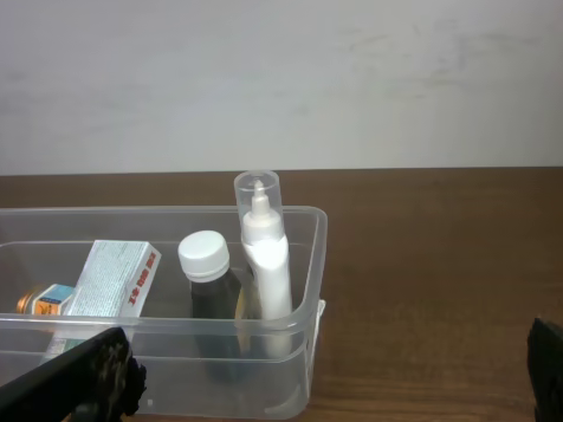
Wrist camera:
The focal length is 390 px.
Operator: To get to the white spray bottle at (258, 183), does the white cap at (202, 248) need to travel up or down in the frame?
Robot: up
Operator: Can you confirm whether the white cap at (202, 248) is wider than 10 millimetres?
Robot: yes
